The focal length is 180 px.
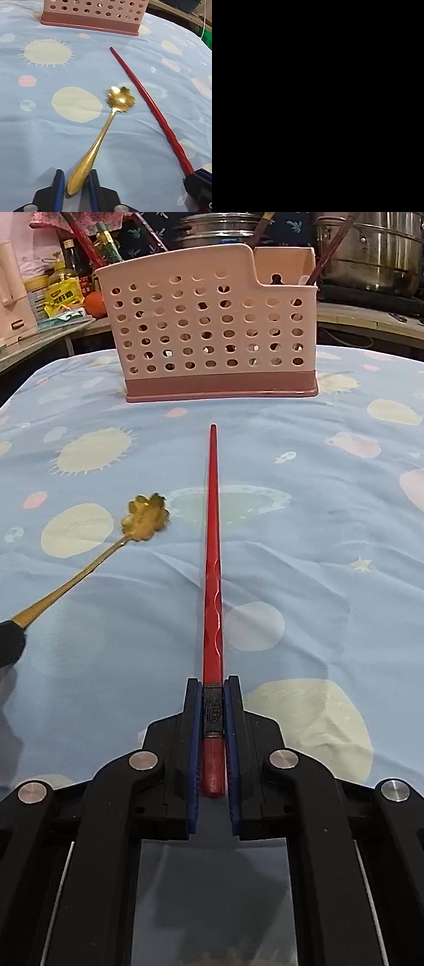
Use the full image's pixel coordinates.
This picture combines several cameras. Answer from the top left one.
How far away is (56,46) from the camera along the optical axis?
0.232 meters

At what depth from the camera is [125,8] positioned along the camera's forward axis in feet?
0.955

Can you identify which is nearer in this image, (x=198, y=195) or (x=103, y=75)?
(x=198, y=195)

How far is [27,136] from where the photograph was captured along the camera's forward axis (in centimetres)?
13.2

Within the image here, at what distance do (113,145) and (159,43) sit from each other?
0.881 ft

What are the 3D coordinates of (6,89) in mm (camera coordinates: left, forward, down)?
(97, 159, -19)

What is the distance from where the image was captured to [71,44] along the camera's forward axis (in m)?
0.245

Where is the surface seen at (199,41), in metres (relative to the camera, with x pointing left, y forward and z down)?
(-0.304, 0.503, -0.212)

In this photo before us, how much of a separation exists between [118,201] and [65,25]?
28.9 cm

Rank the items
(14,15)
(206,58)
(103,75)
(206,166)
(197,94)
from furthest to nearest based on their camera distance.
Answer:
1. (206,58)
2. (14,15)
3. (197,94)
4. (103,75)
5. (206,166)

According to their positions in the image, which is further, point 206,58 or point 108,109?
point 206,58

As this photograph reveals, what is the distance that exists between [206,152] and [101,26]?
0.854ft

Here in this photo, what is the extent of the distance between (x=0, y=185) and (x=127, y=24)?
32.3cm

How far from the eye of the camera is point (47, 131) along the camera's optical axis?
0.141m

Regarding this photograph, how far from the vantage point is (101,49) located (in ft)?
0.840

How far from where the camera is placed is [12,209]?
0.092m

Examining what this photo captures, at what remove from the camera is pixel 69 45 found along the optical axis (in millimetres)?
244
